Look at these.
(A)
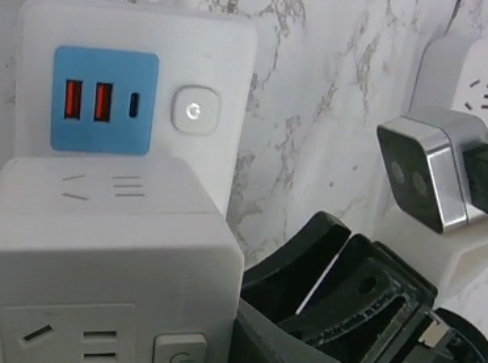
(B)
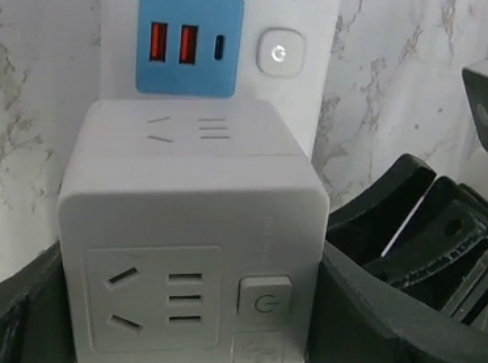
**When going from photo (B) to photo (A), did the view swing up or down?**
up

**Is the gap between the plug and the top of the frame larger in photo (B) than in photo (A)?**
no

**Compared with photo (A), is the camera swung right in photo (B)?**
no

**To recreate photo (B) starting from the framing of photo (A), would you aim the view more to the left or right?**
left

